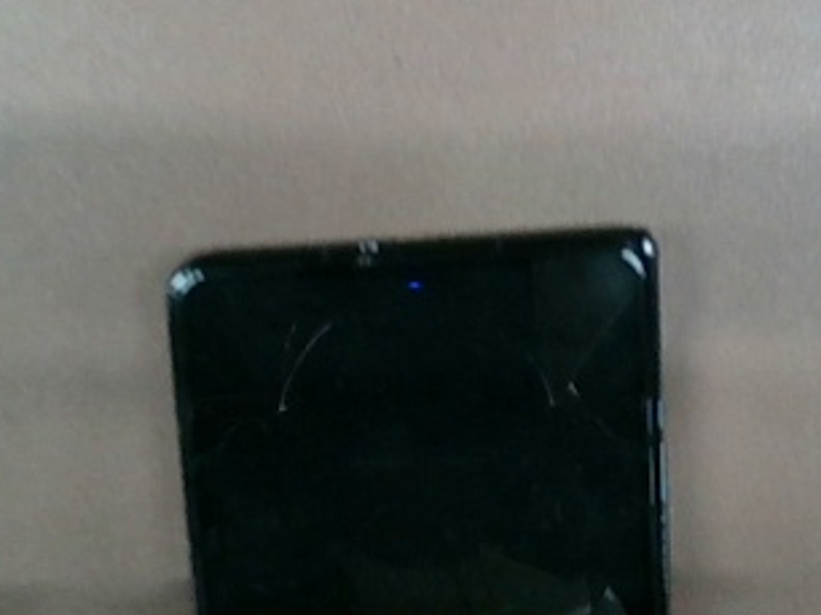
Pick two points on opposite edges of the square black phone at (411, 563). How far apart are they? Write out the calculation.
Physical size ≈ 7.0 cm
Edge pixels: (194, 571), (664, 554)
Size in the image = √((664 - 194)² + (571 - 554)²) = 470 px
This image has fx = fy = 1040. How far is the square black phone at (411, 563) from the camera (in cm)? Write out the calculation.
Distance from the camera = focal length × physical size / size in the image = 1040 × 7.0 / 470 = 15.5 cm
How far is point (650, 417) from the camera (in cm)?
15.4
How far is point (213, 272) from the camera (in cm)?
15.0
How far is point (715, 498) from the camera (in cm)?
16.5
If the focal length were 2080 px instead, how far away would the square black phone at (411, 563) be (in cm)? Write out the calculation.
Distance from the camera = focal length × physical size / size in the image = 2080 × 7.0 / 470 = 31.0 cm
